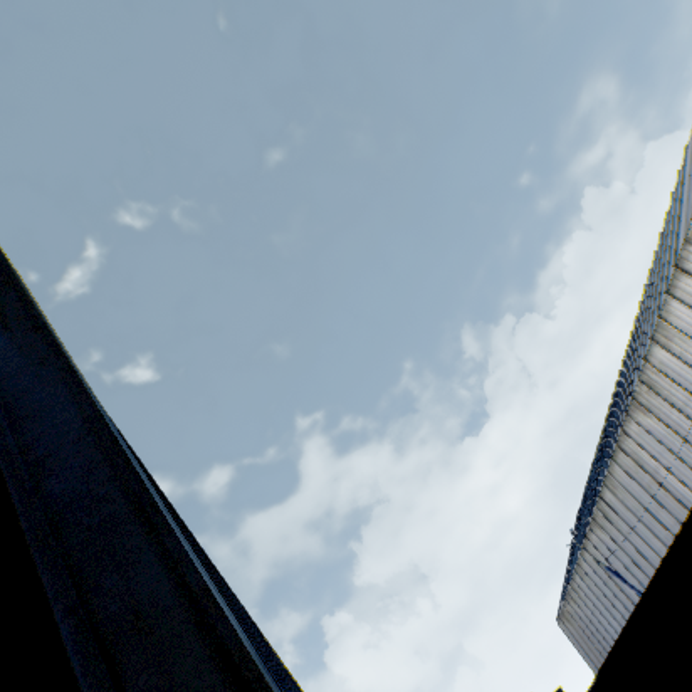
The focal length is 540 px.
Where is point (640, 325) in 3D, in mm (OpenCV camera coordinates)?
(18920, -1187, 34007)

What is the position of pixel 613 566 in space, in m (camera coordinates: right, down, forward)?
(19.83, 16.45, 37.90)

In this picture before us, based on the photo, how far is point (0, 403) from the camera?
69.2 inches

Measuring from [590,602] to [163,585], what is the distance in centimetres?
5136

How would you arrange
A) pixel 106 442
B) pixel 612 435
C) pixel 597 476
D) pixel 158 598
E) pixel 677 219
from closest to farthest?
pixel 158 598, pixel 106 442, pixel 677 219, pixel 612 435, pixel 597 476

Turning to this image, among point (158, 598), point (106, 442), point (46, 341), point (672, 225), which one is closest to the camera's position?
point (158, 598)

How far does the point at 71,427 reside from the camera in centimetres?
163

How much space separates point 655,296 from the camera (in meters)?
29.3

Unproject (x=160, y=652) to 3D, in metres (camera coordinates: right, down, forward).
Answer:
(-0.38, 0.64, 1.08)

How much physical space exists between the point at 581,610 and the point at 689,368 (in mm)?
30150

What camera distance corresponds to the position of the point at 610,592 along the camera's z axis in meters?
39.4

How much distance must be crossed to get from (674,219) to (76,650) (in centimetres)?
3480

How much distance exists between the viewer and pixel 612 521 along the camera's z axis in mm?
36035

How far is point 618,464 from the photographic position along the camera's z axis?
3310cm

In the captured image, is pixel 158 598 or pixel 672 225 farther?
pixel 672 225

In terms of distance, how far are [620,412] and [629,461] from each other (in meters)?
3.64

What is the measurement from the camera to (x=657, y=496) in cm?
3072

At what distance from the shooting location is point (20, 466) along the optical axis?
61.5 inches

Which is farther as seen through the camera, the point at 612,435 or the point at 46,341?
the point at 612,435

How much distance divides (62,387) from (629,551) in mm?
41879

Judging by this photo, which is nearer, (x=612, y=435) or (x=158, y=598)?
(x=158, y=598)

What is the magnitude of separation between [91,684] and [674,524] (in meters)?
36.6

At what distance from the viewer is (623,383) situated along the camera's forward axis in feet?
119
